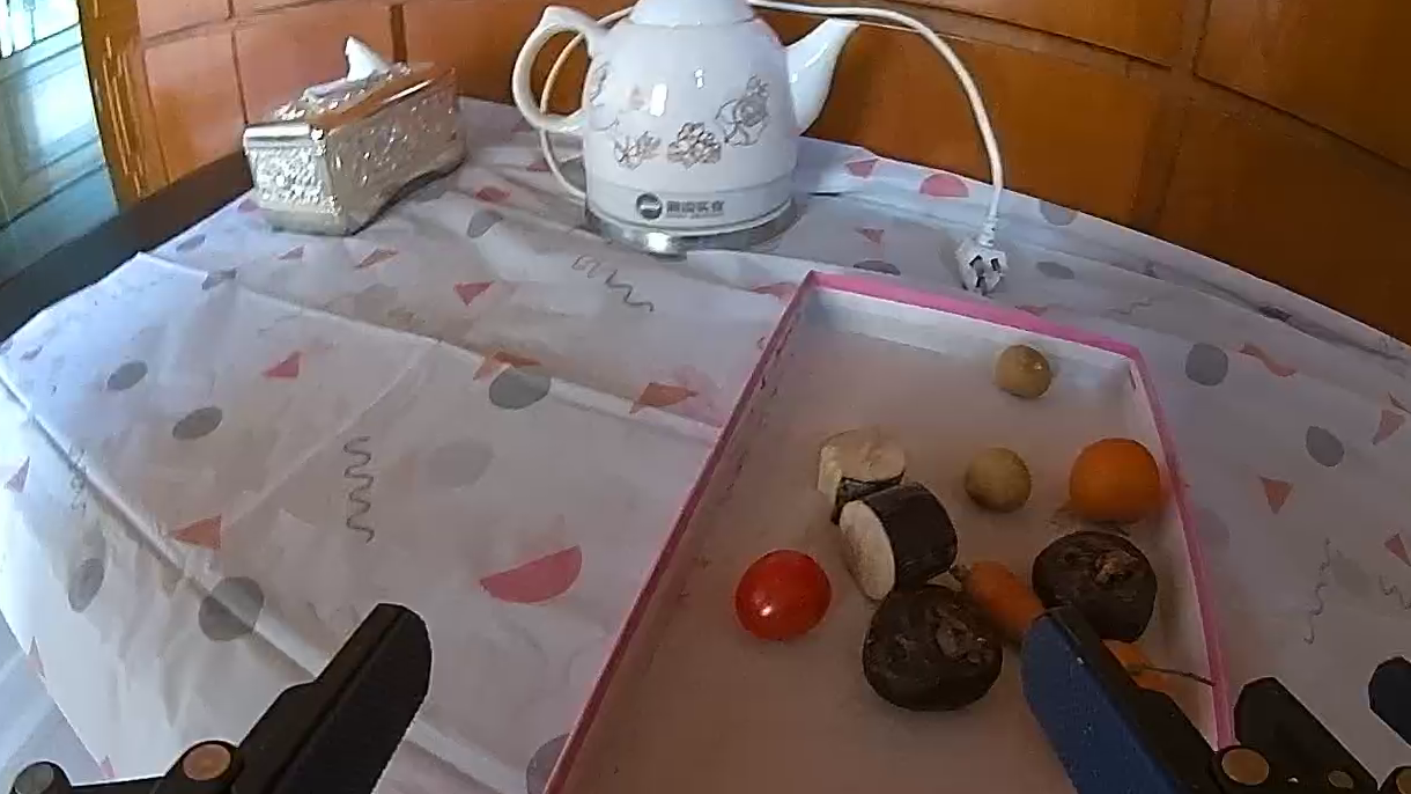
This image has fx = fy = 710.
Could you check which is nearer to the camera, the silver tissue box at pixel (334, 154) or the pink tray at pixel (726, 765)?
pink tray
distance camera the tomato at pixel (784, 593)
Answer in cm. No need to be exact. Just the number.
22
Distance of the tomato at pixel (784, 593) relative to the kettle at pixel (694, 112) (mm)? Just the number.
305
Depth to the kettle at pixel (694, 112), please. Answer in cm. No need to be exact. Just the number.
41
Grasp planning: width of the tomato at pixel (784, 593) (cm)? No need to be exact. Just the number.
3
